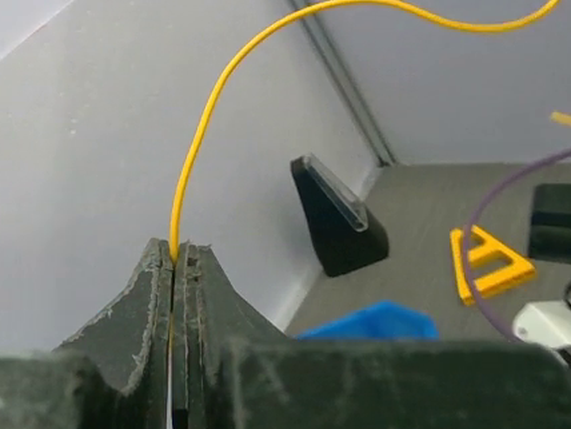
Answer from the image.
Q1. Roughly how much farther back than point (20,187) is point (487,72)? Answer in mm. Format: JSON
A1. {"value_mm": 261}

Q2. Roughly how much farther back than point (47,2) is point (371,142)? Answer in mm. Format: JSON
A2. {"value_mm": 473}

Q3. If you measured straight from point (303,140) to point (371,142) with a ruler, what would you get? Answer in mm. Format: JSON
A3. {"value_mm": 182}

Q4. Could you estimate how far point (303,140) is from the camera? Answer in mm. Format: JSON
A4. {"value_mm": 1001}

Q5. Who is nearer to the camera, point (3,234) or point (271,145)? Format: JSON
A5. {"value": "point (3,234)"}

